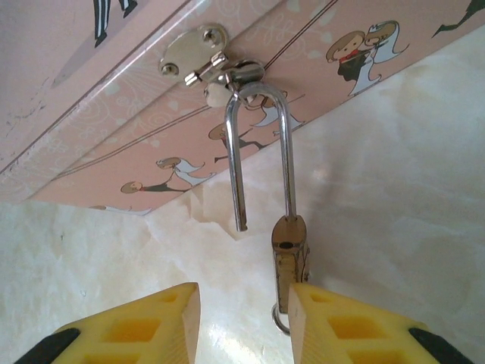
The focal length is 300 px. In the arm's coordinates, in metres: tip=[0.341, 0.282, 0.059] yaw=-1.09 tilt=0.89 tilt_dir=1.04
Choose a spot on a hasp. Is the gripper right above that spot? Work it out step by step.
Hasp: pixel (198, 50)
Going straight down, the gripper lands at: (273, 290)
Gap right in the image ≈ 0.004 m
Gap up in the image ≈ 0.069 m
Image right, in the arm's axes = (cos(yaw), sin(yaw)) = (cos(-1.09), sin(-1.09)) = (0.462, -0.887)
Image up, in the arm's axes = (-sin(yaw), cos(yaw)) = (0.887, 0.462)
Move = gap right × image right + gap up × image up = 0.004 × (0.462, -0.887) + 0.069 × (0.887, 0.462) = (0.063, 0.028) m
Goal = tip + move = (0.341, 0.282) + (0.063, 0.028) = (0.404, 0.310) m
Distance to move = √(0.063² + 0.028²) = 0.069 m
Lined up (within 0.02 m)? 0.069 ≥ 0.02, so no
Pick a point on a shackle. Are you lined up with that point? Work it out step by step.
Shackle: pixel (286, 144)
Going straight down, the gripper lands at: (273, 290)
Gap right in the image ≈ 0.012 m
Gap up in the image ≈ 0.050 m
Image right, in the arm's axes = (cos(yaw), sin(yaw)) = (cos(-1.09), sin(-1.09)) = (0.462, -0.887)
Image up, in the arm's axes = (-sin(yaw), cos(yaw)) = (0.887, 0.462)
Move = gap right × image right + gap up × image up = 0.012 × (0.462, -0.887) + 0.050 × (0.887, 0.462) = (0.050, 0.012) m
Goal = tip + move = (0.341, 0.282) + (0.050, 0.012) = (0.391, 0.294) m
Distance to move = √(0.050² + 0.012²) = 0.051 m
Lined up (within 0.02 m)? 0.051 ≥ 0.02, so no
